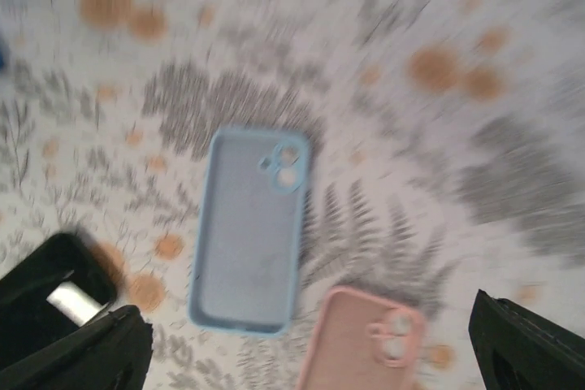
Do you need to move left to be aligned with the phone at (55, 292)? yes
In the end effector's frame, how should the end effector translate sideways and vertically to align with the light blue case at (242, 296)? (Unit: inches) 2.2 left, then 4.3 down
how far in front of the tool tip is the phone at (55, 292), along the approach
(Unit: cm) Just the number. 12.8
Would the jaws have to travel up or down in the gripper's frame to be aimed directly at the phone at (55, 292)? down
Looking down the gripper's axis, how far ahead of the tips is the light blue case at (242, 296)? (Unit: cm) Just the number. 13.4
